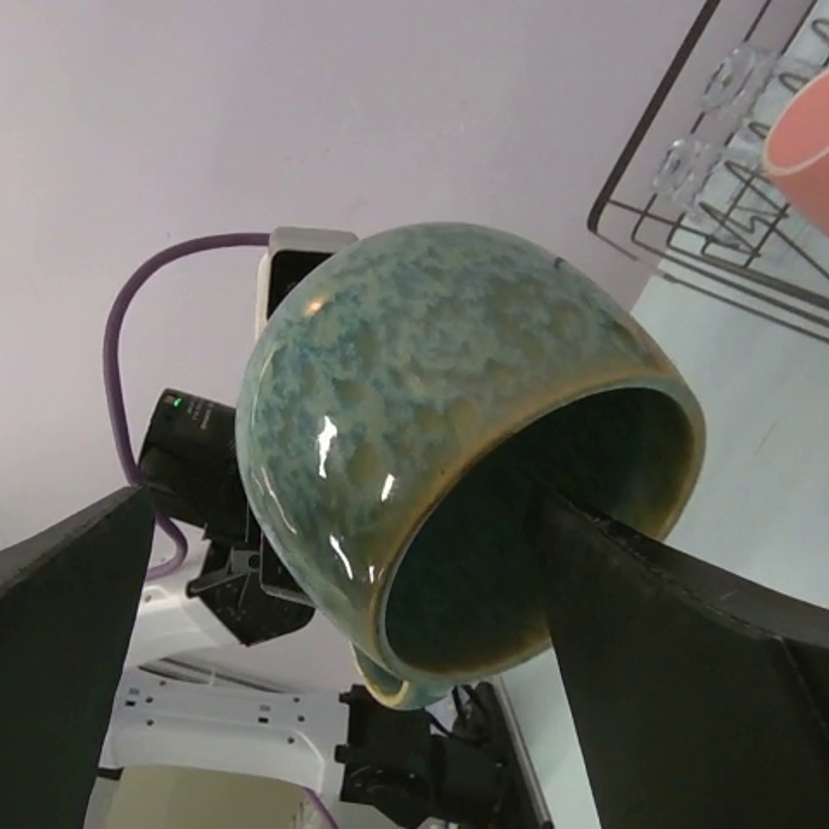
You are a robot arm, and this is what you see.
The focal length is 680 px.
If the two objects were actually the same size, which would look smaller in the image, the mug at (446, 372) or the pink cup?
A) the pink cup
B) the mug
A) the pink cup
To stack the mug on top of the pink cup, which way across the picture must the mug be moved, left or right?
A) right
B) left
A) right
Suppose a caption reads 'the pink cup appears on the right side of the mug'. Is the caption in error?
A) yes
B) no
B) no
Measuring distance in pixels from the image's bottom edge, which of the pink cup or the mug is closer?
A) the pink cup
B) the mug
B) the mug
